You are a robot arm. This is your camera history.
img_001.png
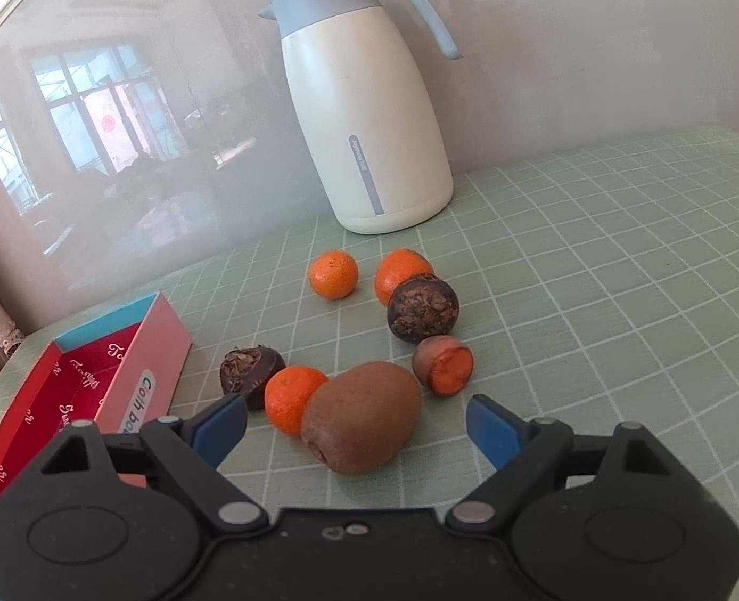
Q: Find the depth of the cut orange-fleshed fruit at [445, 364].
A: 19.5 cm
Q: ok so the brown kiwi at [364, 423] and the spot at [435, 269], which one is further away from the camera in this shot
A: the spot at [435, 269]
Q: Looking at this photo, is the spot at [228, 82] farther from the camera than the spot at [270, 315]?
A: yes
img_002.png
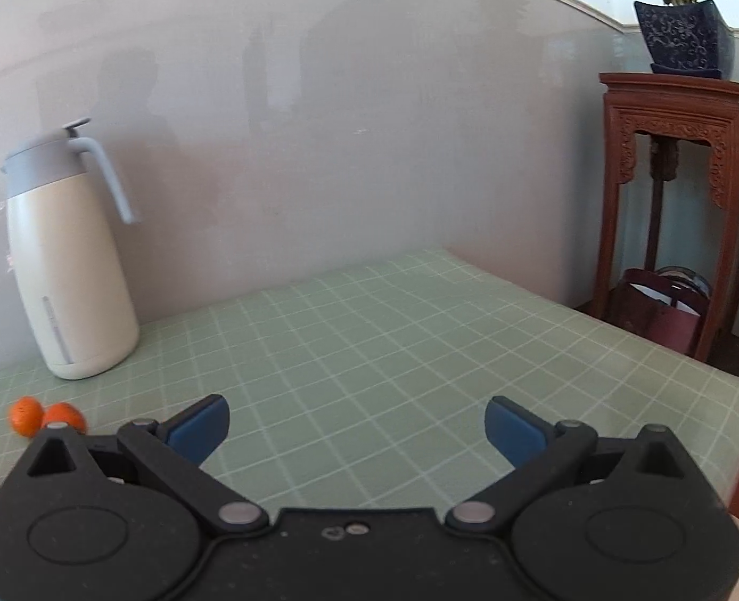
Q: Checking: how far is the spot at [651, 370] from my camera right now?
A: 28.3 cm
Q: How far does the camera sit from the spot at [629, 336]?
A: 33.7 cm
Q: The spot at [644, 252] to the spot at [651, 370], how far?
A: 91.1 cm
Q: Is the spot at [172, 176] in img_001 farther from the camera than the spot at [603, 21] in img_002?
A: no
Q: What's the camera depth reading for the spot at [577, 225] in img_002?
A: 86.7 cm
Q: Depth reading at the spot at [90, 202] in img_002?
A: 33.0 cm
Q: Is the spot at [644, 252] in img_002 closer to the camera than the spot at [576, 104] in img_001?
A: no
